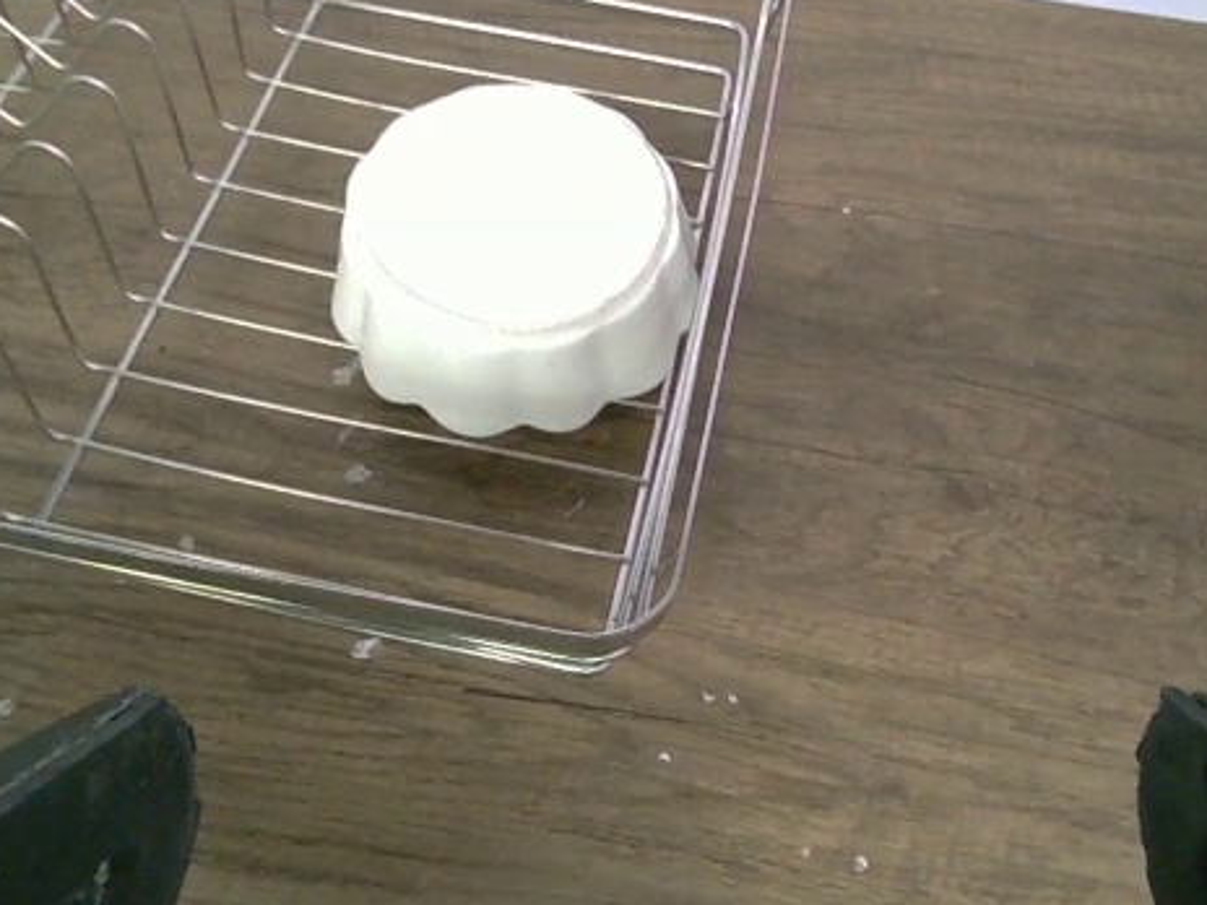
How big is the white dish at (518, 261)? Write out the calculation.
Actual size ≈ 12.4 cm
Edge pixels: (339, 261), (695, 261)
Size in the image = 695 − 339 = 356 px
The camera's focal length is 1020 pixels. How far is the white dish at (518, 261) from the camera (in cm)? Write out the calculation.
Distance = focal length × actual size ÷ size in the image = 1020 × 12.4 ÷ 356 = 35.5 cm
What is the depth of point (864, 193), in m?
0.46
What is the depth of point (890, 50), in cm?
51.3
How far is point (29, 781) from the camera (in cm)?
7.3
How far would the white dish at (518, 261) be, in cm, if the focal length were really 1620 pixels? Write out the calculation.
Distance = focal length × actual size ÷ size in the image = 1620 × 12.4 ÷ 356 = 56.4 cm
